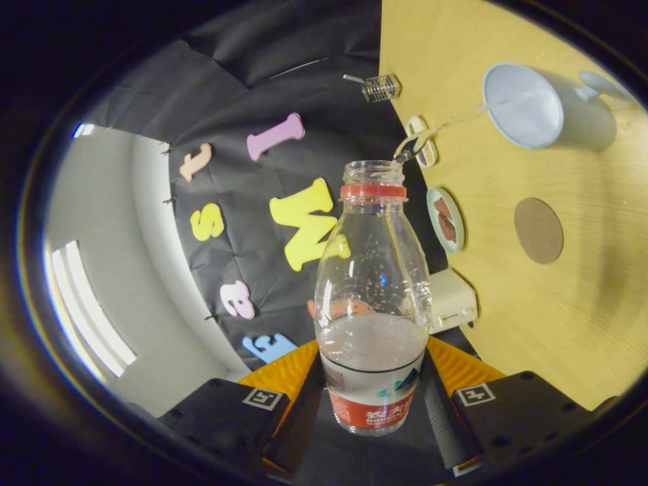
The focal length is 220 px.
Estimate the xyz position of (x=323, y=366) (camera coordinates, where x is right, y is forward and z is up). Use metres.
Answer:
(-0.004, 0.109, -0.081)

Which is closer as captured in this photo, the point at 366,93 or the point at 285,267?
the point at 366,93

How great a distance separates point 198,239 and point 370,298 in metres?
1.31

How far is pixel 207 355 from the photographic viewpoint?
1.52 metres

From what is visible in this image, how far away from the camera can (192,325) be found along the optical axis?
4.862 ft

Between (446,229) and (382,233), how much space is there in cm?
53.7

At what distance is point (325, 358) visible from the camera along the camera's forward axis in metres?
0.10

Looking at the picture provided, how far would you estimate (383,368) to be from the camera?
89mm

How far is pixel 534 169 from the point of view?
152mm

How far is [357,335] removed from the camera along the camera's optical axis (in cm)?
9.2

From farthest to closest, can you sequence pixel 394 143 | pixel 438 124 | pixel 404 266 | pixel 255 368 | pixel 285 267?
pixel 255 368
pixel 285 267
pixel 394 143
pixel 438 124
pixel 404 266

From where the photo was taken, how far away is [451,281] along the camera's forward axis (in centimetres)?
50.4

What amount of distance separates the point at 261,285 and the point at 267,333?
325 millimetres

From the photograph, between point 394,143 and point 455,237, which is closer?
point 455,237

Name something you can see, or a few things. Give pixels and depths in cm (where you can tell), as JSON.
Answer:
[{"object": "round coaster", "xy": [538, 230], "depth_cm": 18.4}, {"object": "bottle", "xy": [372, 297], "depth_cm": 9.1}, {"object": "cup", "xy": [541, 106]}, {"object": "bench", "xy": [578, 283]}, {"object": "thin stream", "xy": [450, 121], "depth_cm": 31.6}, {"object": "small dish", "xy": [447, 219]}]

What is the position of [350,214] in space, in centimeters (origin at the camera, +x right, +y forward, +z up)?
(1.2, 10.3, 1.6)

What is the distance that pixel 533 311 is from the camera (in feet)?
0.72
